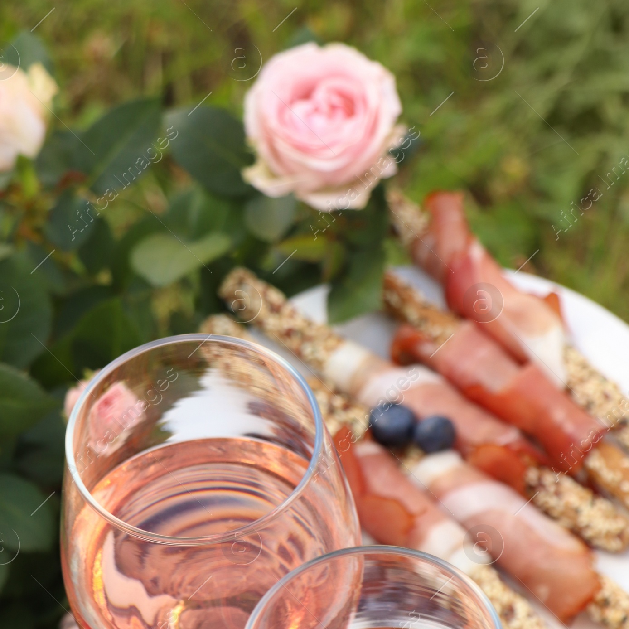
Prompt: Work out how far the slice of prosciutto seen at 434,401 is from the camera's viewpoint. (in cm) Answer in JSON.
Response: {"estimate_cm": 60}

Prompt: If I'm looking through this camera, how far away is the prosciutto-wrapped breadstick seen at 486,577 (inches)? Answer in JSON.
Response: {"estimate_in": 21}

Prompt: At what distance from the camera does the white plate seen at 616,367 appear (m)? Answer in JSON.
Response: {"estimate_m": 0.59}

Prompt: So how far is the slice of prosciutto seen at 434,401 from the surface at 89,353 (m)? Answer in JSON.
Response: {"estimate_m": 0.12}

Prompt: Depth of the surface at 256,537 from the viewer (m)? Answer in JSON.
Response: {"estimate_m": 0.40}

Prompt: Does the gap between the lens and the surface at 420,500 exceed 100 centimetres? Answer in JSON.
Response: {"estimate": false}

